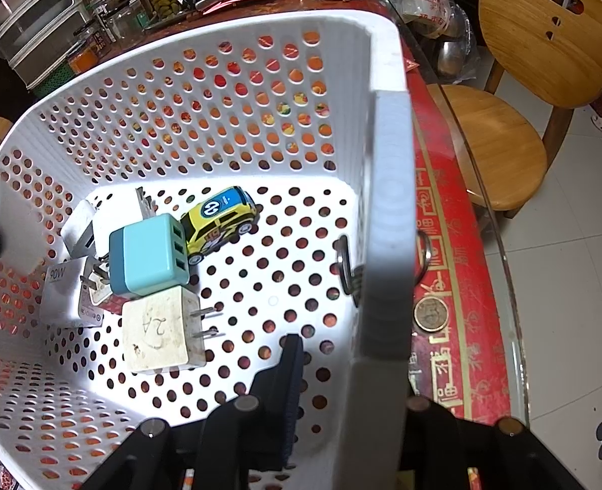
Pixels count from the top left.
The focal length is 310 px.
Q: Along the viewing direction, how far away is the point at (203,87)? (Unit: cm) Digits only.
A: 16.7
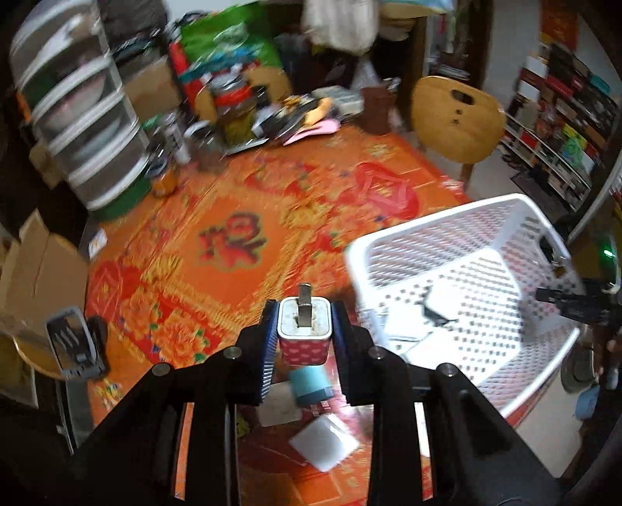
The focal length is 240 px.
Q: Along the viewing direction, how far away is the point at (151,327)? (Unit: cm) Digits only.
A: 32.5
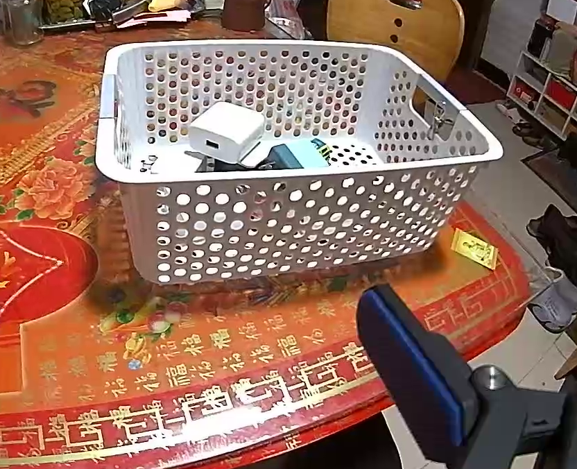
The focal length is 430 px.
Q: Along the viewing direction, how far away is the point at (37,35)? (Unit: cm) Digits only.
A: 62.8
